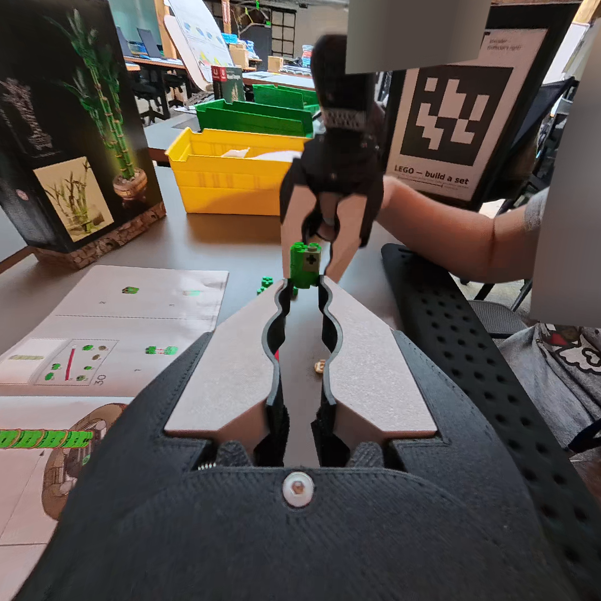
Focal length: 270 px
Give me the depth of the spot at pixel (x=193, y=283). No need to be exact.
The depth is 36 cm.
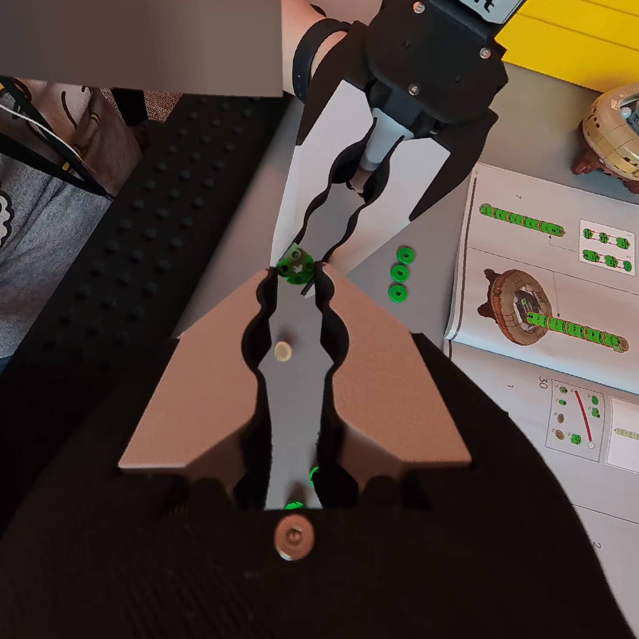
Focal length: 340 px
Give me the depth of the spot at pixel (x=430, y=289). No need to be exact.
The depth is 31 cm.
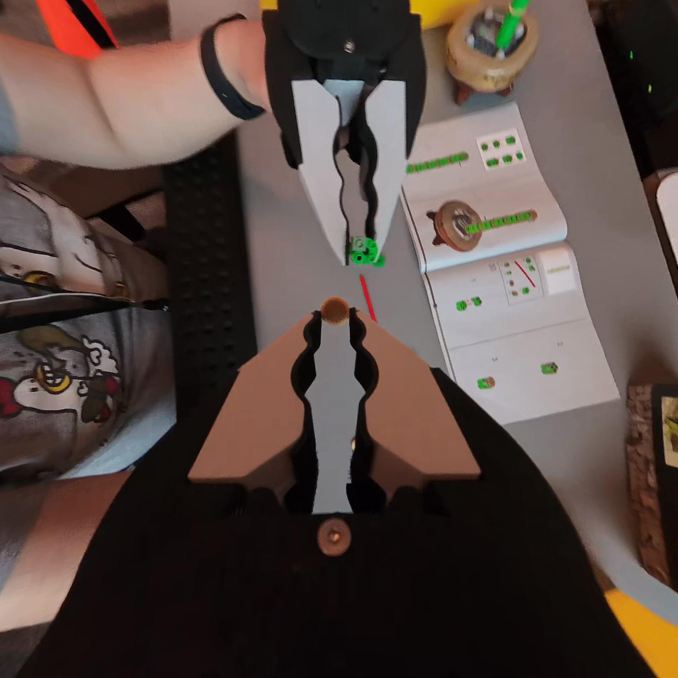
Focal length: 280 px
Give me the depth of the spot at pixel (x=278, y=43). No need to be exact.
The depth is 15 cm.
